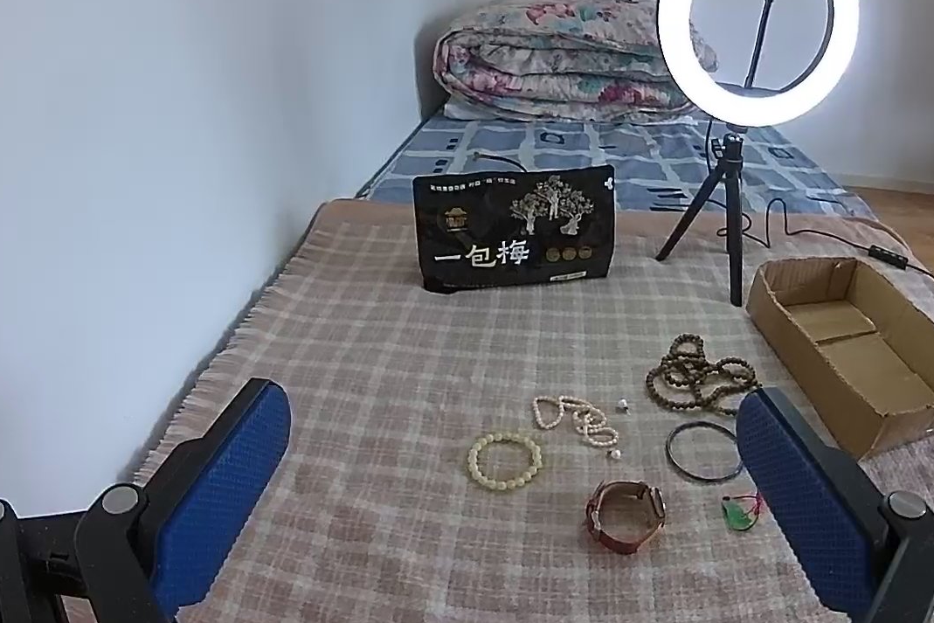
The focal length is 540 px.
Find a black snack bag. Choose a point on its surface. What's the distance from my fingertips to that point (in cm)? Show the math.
Where the fingertips would meet: at (507, 373), depth ≈ 13.1 cm
Black snack bag: at (489, 228), depth ≈ 62.5 cm
Ahead = object depth − fingertip depth = 62.5 − 13.1 = 49.4 cm
Right of the fingertips ≈ -2.1 cm
Down from the fingertips ≈ -4.0 cm
Straight-line distance = √(ahead² + right² + down²) = √(49.4² + (-2.1)² + (-4.0)²) = 49.6 cm
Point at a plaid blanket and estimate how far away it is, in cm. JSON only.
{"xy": [387, 602], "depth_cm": 29.5}
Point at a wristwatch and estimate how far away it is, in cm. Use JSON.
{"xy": [649, 496], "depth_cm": 35.8}
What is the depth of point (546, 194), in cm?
62.0
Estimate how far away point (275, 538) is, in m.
0.332
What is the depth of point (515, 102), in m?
1.381
